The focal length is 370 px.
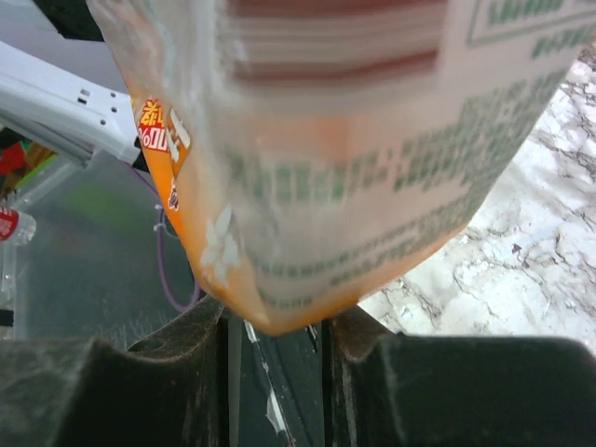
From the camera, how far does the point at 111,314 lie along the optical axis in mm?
537

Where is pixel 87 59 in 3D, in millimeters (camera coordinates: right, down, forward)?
(-356, -278, 600)

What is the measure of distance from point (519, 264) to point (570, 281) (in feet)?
0.13

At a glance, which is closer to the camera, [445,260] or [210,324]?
[210,324]

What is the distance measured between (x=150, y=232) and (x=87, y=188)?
22.2cm

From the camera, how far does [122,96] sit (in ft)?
1.27

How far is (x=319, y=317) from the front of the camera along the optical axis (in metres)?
0.09

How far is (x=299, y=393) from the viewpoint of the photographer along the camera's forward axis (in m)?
0.38

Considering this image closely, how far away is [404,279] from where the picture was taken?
0.38 metres

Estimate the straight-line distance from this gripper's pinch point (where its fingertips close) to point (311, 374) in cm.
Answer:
27.1

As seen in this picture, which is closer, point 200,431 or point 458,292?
point 200,431

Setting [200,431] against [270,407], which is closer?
[200,431]

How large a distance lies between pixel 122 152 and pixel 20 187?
571 millimetres

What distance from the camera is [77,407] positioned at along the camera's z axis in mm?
37

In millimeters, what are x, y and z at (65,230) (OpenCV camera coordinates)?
(-432, 8, 664)

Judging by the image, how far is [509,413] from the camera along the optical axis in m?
0.03

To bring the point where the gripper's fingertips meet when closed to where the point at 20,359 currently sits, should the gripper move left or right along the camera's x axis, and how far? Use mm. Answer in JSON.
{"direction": "left", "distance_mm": 20}

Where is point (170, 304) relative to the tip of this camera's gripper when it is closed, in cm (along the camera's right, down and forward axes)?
(-17.1, 8.7, 34.5)

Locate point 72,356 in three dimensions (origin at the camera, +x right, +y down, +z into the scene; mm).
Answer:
(-23, 13, 36)

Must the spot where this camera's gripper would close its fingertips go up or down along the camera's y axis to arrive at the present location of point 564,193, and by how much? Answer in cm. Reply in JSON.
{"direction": "up", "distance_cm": 5.1}

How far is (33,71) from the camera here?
1.139ft

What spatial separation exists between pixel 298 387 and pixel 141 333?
24.7 cm

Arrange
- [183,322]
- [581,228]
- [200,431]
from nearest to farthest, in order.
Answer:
1. [200,431]
2. [183,322]
3. [581,228]

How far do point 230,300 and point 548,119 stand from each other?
1.349 ft

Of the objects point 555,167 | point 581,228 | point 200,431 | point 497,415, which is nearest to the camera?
point 497,415

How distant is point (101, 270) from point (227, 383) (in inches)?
22.86

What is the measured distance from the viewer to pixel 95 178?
2.228 ft
